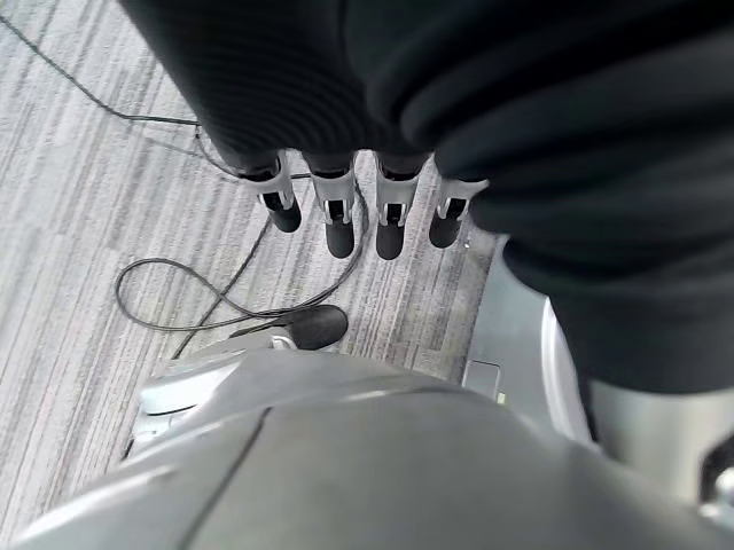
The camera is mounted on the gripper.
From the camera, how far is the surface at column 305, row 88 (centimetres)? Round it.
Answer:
The camera is 6 cm from the surface at column 305, row 88.
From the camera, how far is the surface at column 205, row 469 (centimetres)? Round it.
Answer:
The camera is 13 cm from the surface at column 205, row 469.
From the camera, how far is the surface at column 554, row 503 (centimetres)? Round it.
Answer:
The camera is 8 cm from the surface at column 554, row 503.
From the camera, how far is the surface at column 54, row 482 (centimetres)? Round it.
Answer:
The camera is 45 cm from the surface at column 54, row 482.
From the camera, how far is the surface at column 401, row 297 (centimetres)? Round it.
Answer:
The camera is 57 cm from the surface at column 401, row 297.
